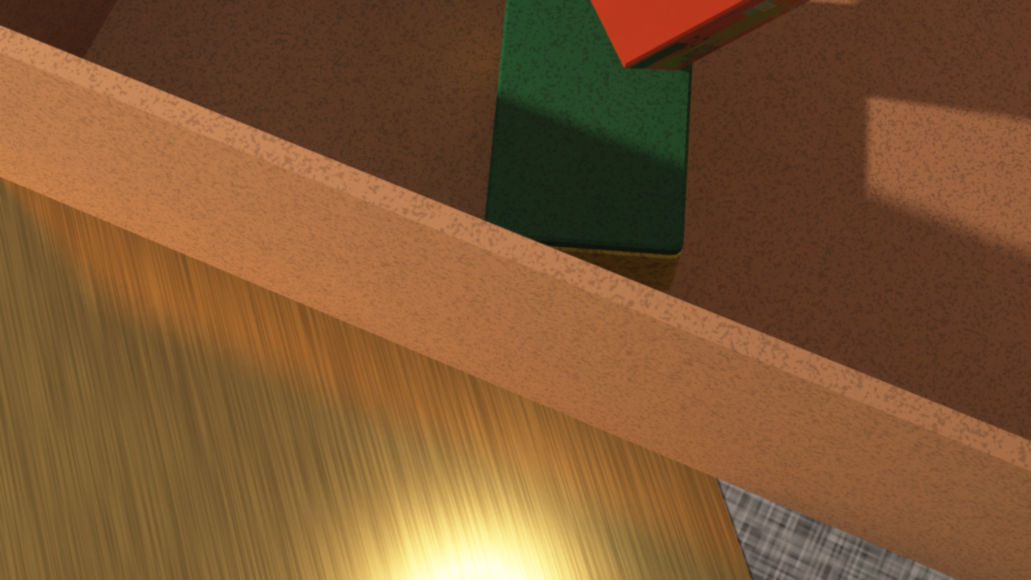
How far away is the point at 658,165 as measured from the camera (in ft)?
1.350

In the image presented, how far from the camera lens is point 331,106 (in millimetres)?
462

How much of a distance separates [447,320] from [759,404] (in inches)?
3.69

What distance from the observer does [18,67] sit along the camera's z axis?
0.343m

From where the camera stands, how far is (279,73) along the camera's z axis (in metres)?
0.466

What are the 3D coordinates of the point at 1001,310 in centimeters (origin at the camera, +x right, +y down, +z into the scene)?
(14.9, 0.6, 43.6)

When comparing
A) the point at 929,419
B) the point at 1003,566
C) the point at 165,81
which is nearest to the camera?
the point at 929,419

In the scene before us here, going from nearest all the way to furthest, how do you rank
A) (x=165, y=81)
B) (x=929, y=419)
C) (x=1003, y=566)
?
(x=929, y=419) < (x=1003, y=566) < (x=165, y=81)

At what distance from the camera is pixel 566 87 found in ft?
1.378

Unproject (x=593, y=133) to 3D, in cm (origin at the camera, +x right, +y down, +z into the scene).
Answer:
(2.3, -4.6, 41.5)

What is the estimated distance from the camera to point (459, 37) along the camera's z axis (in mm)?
469

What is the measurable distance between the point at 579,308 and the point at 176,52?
0.205 metres

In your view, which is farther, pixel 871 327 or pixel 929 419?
pixel 871 327

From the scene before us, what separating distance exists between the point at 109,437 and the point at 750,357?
0.700ft

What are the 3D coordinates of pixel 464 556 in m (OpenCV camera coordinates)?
(-0.015, 0.079, 0.417)

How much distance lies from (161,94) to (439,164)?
13.4cm

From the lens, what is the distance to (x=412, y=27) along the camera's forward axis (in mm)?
471

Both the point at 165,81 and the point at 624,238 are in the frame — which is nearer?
the point at 624,238

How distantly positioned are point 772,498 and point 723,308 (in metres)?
0.060

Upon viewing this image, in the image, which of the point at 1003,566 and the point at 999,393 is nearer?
the point at 1003,566

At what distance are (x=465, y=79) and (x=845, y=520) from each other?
0.184 m

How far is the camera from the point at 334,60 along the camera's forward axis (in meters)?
0.467

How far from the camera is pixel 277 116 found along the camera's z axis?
461 millimetres
